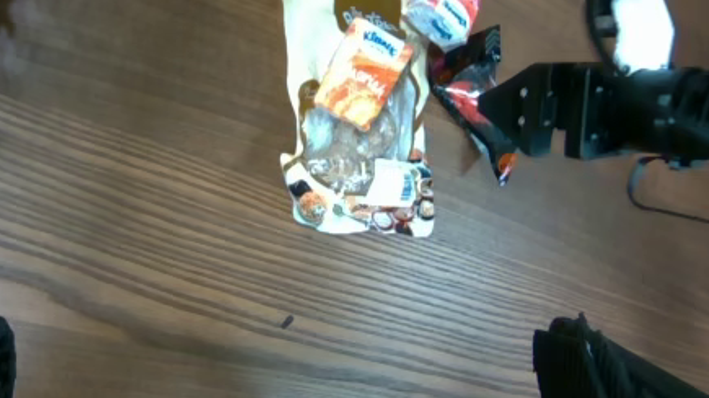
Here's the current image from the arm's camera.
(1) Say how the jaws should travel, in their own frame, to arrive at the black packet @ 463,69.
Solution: 6.4 inches to the right / 2.4 inches down / 15.2 inches forward
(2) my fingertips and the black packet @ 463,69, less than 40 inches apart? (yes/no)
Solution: yes
